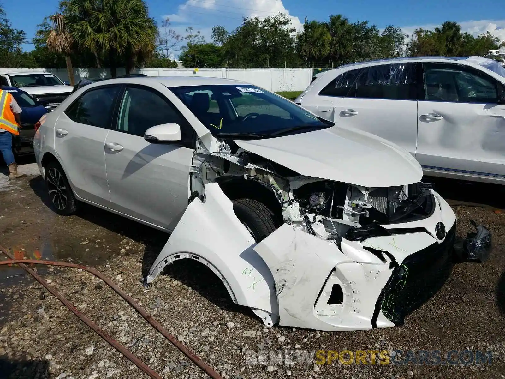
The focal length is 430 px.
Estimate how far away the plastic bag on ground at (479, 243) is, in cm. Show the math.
Edge pixels: (472, 219), (472, 261)
True size ≈ 34.1 cm
Size in the image = 261 − 219 = 42 px
Distance = focal length × true size ÷ size in the image = 430 × 34.1 ÷ 42 = 349.1 cm
